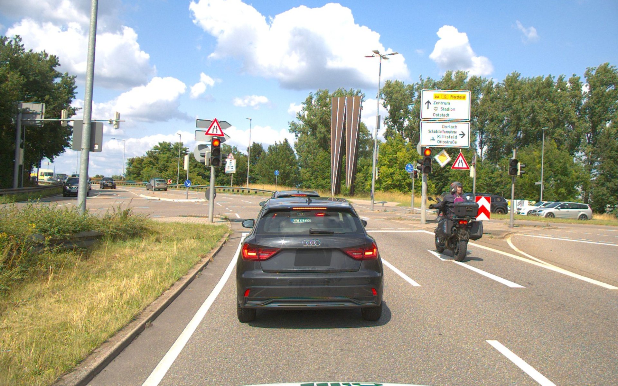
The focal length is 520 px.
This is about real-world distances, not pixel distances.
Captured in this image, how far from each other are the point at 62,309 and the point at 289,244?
2.59 meters

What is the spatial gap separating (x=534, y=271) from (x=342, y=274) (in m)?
5.98

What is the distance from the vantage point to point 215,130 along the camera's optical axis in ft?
72.6

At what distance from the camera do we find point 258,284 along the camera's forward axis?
569cm

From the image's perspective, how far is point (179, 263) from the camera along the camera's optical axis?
9.42 m

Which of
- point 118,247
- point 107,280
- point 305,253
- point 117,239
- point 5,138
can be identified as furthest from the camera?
point 5,138

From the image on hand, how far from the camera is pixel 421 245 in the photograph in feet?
46.7

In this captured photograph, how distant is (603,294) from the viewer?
8.12m

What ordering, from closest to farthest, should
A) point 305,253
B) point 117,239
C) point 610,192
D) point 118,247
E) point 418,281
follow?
point 305,253 → point 418,281 → point 118,247 → point 117,239 → point 610,192

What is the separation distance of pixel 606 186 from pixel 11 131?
78.4m

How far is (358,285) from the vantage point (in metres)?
5.66

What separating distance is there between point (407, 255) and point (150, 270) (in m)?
6.12

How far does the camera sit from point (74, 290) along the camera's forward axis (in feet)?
22.0

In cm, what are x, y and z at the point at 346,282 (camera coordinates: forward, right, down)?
(573, 36, 98)

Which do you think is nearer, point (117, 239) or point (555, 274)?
point (555, 274)

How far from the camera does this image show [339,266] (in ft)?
18.6

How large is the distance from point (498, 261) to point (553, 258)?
170 cm

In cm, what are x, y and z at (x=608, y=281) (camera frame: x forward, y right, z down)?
(923, 523, 155)

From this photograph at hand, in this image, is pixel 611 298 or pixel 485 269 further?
pixel 485 269

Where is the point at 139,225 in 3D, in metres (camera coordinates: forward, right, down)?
(14.19, -4.76, 0.92)

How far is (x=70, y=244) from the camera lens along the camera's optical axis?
944cm

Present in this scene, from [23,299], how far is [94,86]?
5962 millimetres

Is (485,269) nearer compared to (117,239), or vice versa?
(485,269)
